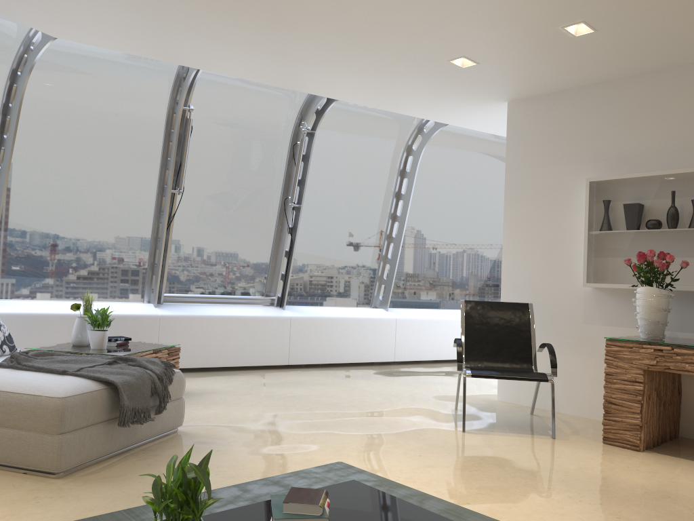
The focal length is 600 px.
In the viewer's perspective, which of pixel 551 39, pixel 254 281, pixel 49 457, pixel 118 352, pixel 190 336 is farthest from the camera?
pixel 254 281

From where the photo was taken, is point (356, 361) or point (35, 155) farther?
point (356, 361)

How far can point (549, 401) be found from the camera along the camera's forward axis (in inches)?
212

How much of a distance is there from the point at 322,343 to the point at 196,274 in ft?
5.70

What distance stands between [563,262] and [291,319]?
3253 millimetres

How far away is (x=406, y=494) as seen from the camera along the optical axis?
3.01 meters

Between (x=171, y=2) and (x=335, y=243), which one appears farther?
(x=335, y=243)

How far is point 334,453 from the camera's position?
12.2ft

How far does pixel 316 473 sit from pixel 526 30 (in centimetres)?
329

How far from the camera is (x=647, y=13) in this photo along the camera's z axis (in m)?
3.92

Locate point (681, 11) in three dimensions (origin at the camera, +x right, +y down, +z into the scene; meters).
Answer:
(2.16, -1.60, 3.88)

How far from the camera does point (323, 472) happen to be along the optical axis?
330cm

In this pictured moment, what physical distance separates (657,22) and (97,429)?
14.2ft

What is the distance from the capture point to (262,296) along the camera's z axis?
24.2 ft

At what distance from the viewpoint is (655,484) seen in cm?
339

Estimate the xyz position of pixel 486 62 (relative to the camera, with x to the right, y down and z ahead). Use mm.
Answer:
(1133, -1612, 4888)

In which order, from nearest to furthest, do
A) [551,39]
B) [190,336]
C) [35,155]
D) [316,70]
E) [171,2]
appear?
1. [171,2]
2. [551,39]
3. [316,70]
4. [35,155]
5. [190,336]

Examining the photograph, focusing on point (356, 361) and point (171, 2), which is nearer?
point (171, 2)

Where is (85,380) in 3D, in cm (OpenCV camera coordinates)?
(-146, 67, 337)

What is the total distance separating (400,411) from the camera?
5061 mm

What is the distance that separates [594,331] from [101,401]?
392cm

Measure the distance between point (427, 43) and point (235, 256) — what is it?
3.66 metres

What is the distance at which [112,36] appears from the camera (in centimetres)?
472
